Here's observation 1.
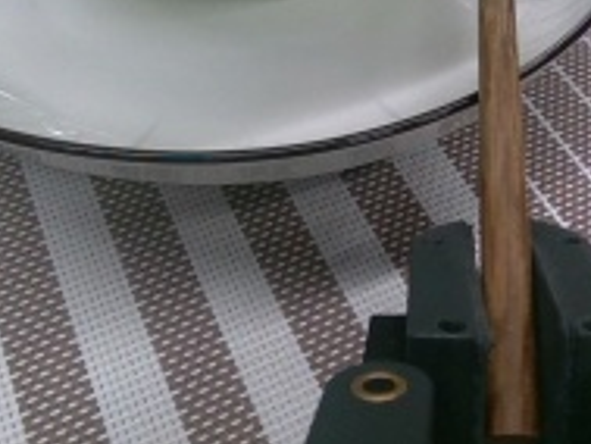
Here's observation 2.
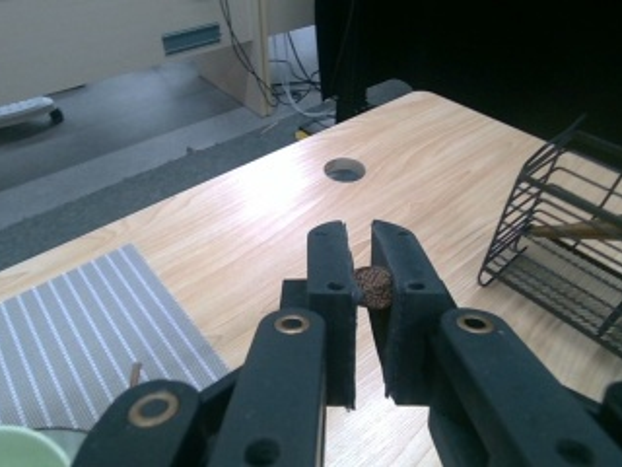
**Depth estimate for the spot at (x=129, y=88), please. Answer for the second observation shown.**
about 204.1 centimetres

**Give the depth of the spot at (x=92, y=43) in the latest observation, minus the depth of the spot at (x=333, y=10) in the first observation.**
111.9 centimetres

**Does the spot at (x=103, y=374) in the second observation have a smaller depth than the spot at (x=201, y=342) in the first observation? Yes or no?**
no

